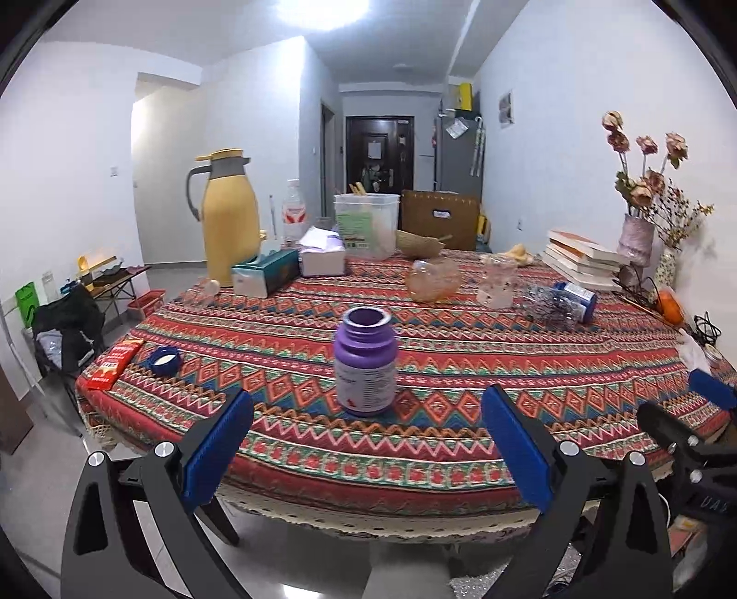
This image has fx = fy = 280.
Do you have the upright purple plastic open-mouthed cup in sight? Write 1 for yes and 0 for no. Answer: 1
